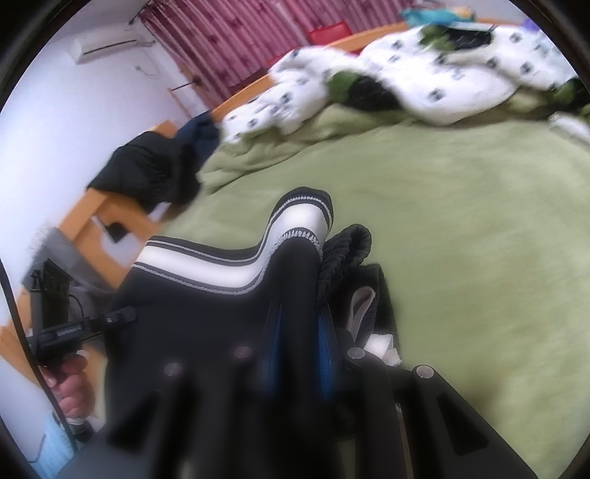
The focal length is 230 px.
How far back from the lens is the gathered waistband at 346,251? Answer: about 14.5 cm
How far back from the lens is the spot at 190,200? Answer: about 91.2 cm
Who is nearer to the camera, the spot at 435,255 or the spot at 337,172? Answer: the spot at 435,255
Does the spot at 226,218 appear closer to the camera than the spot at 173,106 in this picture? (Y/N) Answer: Y
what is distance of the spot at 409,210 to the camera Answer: about 28.3 cm
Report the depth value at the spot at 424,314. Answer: about 19.3 cm
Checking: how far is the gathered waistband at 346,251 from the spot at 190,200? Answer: about 94.9 cm
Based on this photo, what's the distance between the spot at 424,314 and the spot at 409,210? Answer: about 15.2 cm
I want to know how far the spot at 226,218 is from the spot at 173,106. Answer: about 203.1 cm
